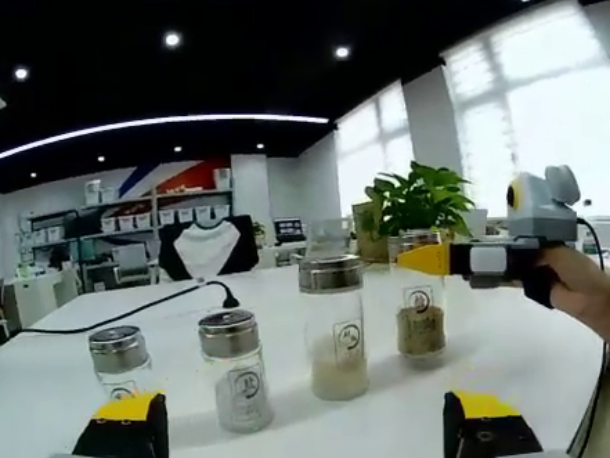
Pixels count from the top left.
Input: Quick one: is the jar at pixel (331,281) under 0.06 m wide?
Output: Yes.
